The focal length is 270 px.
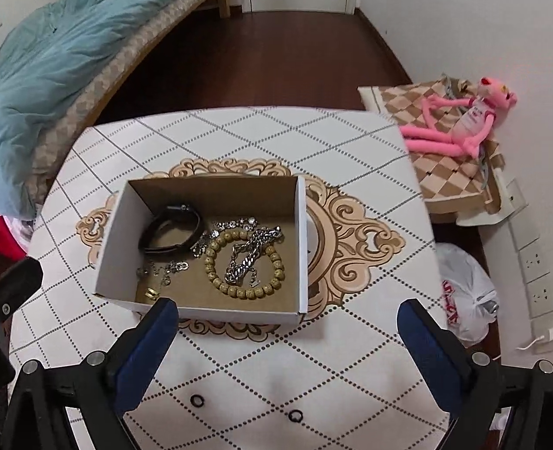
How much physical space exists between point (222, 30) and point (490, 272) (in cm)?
208.2

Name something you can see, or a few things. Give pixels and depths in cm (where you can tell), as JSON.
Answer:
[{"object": "patterned tabletop", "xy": [333, 365], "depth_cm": 22.3}, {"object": "white plastic bag", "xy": [469, 299], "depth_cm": 48.4}, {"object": "black band", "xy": [171, 233]}, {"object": "open cardboard box", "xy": [219, 312], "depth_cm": 18.7}, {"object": "silver chain", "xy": [252, 253]}]

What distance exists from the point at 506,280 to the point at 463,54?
2.396ft

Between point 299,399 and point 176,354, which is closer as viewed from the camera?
point 299,399

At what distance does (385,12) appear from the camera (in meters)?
1.167

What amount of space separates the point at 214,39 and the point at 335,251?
71.15 inches

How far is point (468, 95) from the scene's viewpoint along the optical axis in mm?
600

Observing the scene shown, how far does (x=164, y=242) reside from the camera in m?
0.285

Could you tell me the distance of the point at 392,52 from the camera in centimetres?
120.3

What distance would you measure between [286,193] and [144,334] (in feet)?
0.648

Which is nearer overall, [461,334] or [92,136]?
[92,136]

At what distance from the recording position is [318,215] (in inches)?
11.69

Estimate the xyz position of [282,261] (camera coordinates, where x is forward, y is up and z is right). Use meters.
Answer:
(0.271, -0.037, 0.006)

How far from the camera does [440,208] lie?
1.852 ft

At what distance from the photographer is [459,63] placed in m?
0.645

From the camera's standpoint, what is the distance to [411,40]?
95.6cm

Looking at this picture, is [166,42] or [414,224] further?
[166,42]

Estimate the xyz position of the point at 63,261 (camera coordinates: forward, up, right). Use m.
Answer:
(0.278, -0.049, -0.288)
